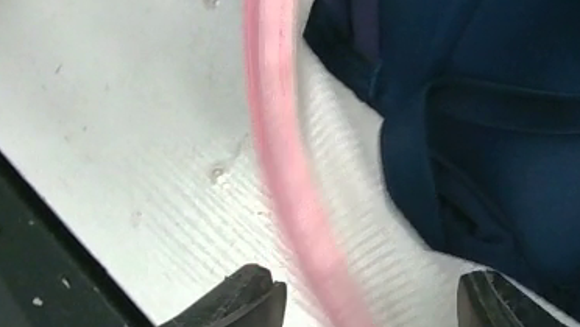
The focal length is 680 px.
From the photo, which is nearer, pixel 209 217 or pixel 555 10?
pixel 555 10

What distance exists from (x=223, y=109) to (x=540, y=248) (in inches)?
5.22

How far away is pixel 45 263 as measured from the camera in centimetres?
28.3

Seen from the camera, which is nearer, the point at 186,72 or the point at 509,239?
the point at 509,239

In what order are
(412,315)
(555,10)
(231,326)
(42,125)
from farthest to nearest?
(42,125)
(555,10)
(412,315)
(231,326)

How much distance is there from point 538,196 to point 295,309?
3.89 inches

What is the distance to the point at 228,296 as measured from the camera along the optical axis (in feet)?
0.405

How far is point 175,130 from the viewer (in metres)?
0.274

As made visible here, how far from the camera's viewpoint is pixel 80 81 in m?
0.293

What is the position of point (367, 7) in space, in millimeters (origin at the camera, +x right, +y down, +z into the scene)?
(18, -36, 158)

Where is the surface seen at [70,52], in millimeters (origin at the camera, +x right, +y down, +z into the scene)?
(-89, -46, 297)

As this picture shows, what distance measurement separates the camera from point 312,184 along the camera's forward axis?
0.152 m

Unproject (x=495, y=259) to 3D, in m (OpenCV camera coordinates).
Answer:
(0.057, 0.027, 0.182)

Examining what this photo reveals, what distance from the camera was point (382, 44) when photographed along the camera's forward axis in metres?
0.161

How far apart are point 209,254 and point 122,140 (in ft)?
0.197

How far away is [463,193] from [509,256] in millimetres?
23

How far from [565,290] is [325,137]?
0.091 meters

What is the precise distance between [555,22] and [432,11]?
0.125 ft

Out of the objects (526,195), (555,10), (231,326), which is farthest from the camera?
(526,195)

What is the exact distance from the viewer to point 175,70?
278mm

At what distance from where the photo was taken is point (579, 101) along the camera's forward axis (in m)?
0.182

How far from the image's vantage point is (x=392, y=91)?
6.43 inches

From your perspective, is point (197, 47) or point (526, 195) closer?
point (526, 195)
